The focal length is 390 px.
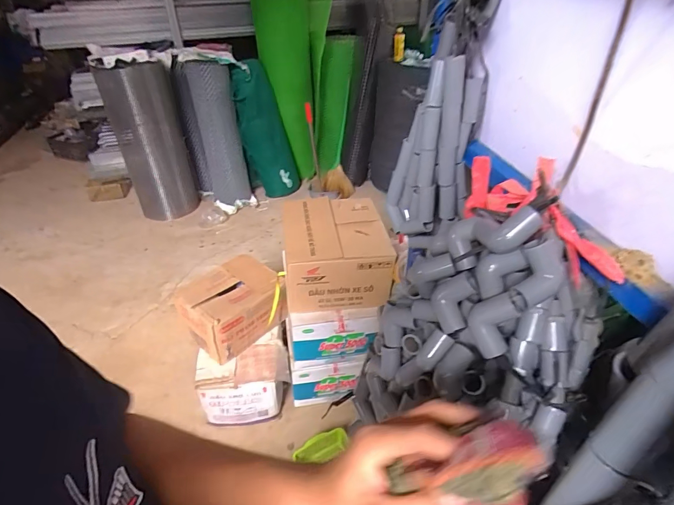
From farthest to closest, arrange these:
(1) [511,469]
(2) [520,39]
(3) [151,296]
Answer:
1. (3) [151,296]
2. (2) [520,39]
3. (1) [511,469]

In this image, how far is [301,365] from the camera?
58.08 inches

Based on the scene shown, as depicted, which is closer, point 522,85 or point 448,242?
point 448,242

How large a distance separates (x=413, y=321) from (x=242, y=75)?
2.507 m

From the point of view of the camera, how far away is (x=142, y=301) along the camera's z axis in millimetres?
2068

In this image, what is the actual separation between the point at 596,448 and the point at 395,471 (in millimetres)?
171

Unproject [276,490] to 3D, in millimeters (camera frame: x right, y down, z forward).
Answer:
(-52, 203, 329)

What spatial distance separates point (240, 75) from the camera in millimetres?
2553

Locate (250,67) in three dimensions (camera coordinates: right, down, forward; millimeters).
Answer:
(-557, -1194, 2498)

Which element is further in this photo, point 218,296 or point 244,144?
point 244,144

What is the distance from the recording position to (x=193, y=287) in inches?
60.30

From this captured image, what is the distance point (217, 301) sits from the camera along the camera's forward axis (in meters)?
1.491

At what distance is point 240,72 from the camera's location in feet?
8.321

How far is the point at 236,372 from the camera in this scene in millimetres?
1466

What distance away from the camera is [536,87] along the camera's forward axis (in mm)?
561

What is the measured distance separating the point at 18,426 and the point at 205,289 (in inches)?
53.29

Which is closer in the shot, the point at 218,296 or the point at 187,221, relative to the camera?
the point at 218,296

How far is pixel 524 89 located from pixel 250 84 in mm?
2340

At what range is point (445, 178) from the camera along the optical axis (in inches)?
25.89

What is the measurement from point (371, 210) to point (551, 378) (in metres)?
1.172

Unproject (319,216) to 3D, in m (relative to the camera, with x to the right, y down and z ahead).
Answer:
(-0.069, -0.143, 1.509)

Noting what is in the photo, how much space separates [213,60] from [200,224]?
1.043m

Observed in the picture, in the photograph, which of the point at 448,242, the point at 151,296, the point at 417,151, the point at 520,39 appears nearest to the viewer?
the point at 448,242
